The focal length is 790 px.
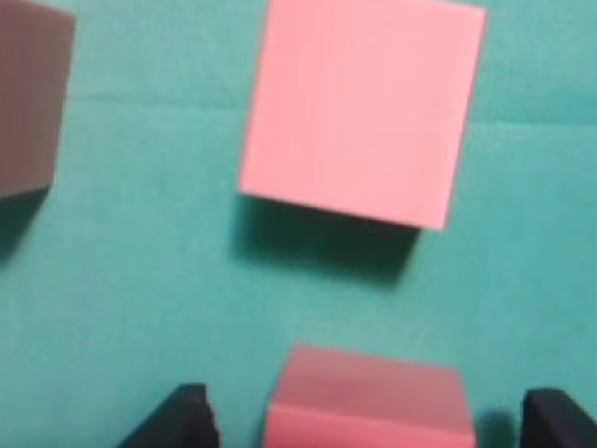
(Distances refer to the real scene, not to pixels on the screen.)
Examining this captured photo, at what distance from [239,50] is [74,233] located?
0.04 metres

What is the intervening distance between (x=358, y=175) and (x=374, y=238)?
3.3 centimetres

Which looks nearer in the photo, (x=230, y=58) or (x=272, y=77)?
(x=272, y=77)

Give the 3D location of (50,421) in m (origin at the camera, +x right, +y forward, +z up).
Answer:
(-0.045, 0.152, -0.036)

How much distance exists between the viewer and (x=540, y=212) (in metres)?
0.14

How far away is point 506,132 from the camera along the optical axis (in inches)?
5.37

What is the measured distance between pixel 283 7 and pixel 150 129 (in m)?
0.04

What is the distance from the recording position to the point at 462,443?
0.11m

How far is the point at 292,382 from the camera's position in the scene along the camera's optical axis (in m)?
0.12

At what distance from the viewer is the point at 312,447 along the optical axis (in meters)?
0.12

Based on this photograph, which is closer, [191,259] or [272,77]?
[272,77]

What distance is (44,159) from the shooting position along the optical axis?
0.457 ft

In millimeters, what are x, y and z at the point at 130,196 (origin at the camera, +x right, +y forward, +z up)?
(-30, 145, 5)

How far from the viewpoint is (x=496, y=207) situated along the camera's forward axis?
0.14 meters

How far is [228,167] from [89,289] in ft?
0.11

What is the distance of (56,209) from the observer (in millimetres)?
146

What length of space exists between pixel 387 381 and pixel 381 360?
0.01 m

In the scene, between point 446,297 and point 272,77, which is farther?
point 446,297

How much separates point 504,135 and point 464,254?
0.02m

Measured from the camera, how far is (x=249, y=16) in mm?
138

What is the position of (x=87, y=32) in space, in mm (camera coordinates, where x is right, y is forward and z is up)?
(-37, 141, 33)
